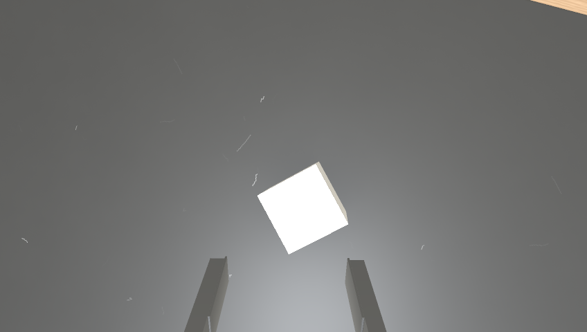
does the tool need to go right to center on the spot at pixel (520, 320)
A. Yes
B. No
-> A
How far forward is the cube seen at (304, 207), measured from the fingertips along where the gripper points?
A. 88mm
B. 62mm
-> A
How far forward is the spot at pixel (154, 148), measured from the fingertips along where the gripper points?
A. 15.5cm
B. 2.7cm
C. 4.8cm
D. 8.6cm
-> A
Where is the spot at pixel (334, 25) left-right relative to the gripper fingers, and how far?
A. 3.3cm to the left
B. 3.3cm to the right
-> B
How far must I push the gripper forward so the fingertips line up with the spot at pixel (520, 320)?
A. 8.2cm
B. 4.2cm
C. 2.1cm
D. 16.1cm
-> A
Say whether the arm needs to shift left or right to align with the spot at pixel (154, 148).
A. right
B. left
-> B
